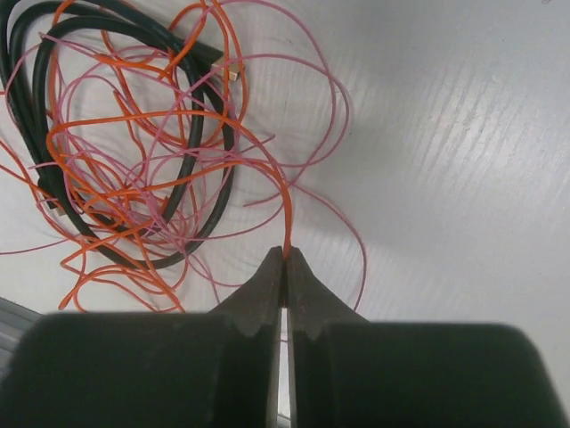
Q1. From this vantage point, how far off is pixel <87, 103> in inches?
A1. 7.6 inches or so.

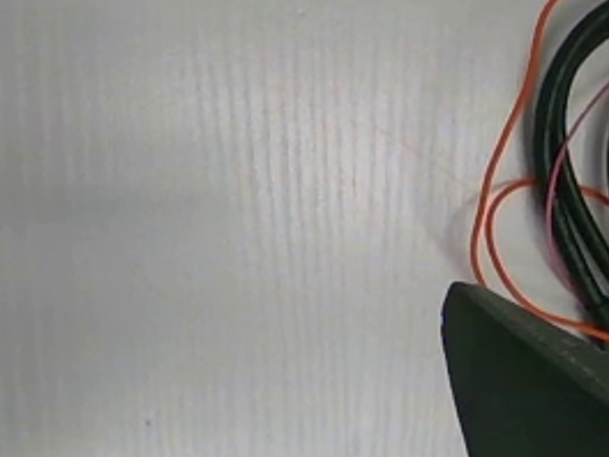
Q2. From this vantage point, how far off is pixel <121, 146> in inches?
A2. 9.9 inches or so.

